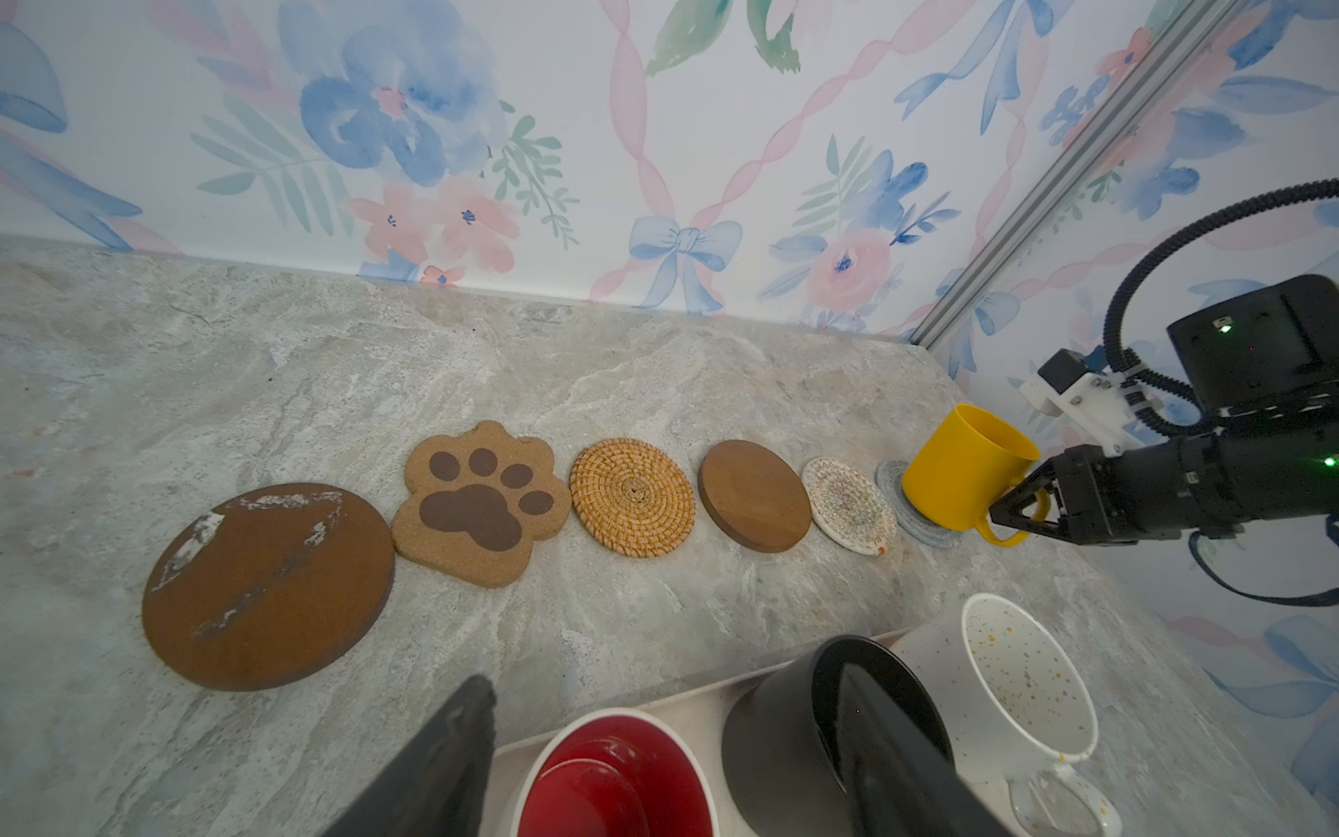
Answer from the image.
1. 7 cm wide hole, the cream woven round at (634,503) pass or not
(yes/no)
No
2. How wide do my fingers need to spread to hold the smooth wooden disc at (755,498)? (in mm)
About 106 mm across.
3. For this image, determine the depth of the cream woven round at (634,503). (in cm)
About 37.5 cm from the camera.
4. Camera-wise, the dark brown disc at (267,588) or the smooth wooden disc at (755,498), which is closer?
Pretty sure it's the dark brown disc.
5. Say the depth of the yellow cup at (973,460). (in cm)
The camera is 42.6 cm from the yellow cup at (973,460).
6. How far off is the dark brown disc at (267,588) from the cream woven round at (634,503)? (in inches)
Best guess: 9.0 in.
